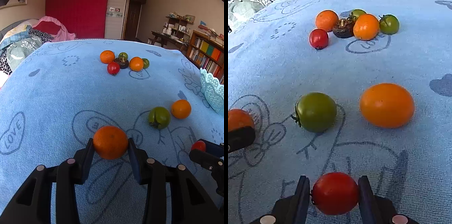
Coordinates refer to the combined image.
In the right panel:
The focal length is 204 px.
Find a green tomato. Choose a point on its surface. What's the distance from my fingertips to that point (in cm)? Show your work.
Where the fingertips would meet: at (333, 188), depth ~ 12.9 cm
Green tomato: at (316, 112), depth ~ 16.8 cm
Ahead = object depth - fingertip depth = 16.8 - 12.9 = 3.9 cm
Right of the fingertips ~ -1.4 cm
Down from the fingertips ~ -5.3 cm
Distance = sqrt(ahead**2 + right**2 + down**2) = sqrt(3.9**2 + (-1.4)**2 + (-5.3)**2) = 6.7 cm
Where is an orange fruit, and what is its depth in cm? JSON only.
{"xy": [386, 105], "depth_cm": 15.1}
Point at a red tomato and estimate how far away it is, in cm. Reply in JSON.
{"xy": [335, 193], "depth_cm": 10.9}
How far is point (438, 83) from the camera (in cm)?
18.8
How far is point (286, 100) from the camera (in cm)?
22.6
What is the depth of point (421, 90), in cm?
18.8
